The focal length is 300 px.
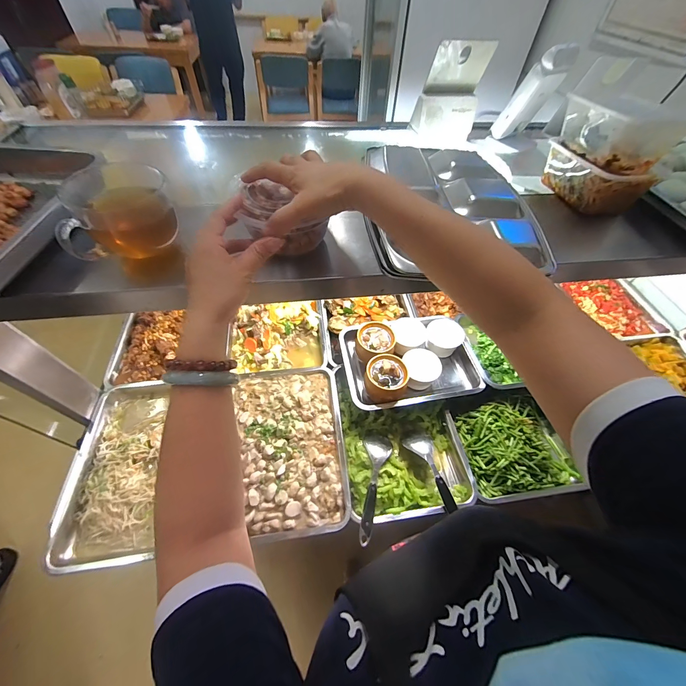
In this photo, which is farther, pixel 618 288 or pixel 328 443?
pixel 618 288

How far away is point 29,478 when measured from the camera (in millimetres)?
1310

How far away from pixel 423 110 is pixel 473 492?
0.810 meters

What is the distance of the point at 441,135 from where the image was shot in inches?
25.52

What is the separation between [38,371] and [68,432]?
0.191 m

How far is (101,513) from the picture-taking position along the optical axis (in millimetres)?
604

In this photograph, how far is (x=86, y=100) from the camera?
180.9 centimetres

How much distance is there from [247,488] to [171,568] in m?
0.385

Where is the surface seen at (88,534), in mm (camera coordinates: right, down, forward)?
(-523, 394, 607)

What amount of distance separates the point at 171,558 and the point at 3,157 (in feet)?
2.086

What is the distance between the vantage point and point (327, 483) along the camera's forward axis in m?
0.645

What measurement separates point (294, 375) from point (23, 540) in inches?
56.32

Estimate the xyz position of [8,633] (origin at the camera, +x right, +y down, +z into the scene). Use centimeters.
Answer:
(-123.9, 107.4, 109.2)

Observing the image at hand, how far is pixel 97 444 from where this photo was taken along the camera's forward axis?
67.9 centimetres

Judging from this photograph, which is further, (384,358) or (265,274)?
(384,358)

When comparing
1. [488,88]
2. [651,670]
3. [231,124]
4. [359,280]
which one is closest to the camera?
[651,670]

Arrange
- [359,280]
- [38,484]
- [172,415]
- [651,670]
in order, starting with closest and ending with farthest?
1. [651,670]
2. [172,415]
3. [359,280]
4. [38,484]

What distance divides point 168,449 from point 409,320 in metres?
0.678

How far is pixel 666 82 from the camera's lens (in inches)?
36.83

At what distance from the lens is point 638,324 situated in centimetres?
104.3

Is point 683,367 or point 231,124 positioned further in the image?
point 683,367

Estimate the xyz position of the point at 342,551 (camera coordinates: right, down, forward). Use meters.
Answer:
(-0.002, 0.822, 1.165)

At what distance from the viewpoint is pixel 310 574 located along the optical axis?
1.131 metres
